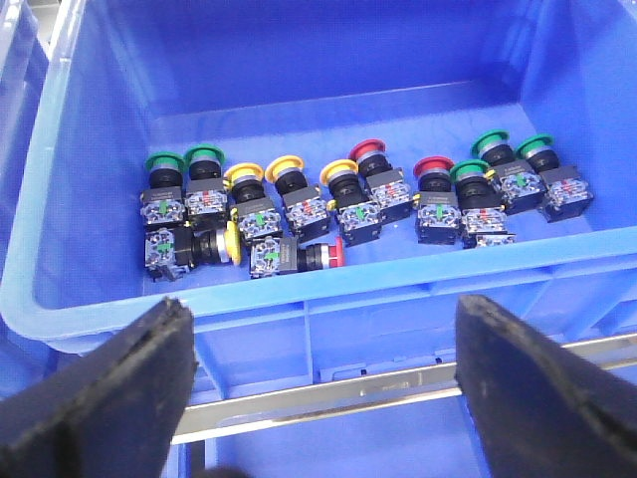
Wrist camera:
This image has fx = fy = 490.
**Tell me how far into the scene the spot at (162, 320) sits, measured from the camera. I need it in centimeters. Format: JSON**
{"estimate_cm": 9.8}

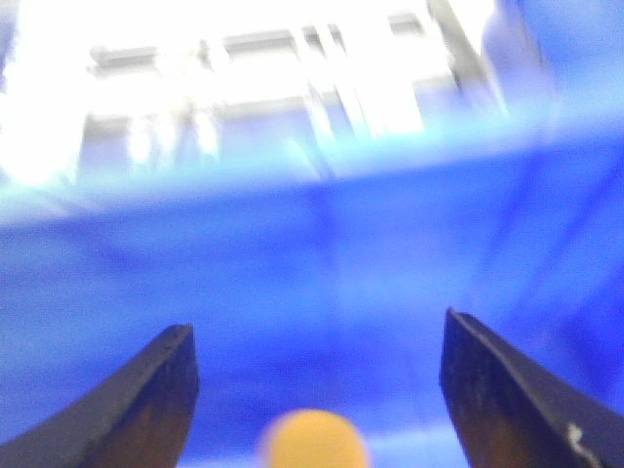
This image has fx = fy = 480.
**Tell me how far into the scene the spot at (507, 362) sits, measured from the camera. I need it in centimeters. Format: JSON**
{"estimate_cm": 8.9}

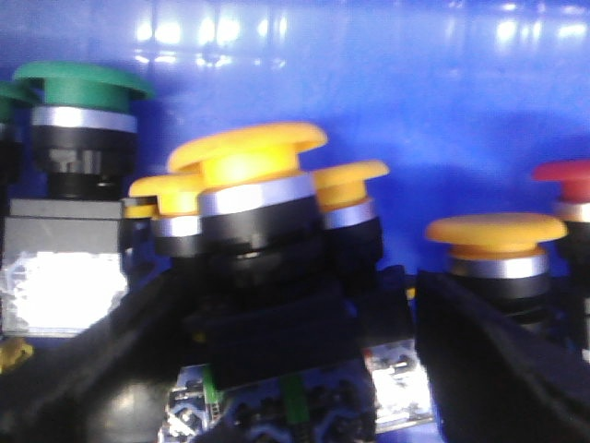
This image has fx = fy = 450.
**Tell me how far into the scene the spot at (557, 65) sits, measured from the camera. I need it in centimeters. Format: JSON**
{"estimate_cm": 15.4}

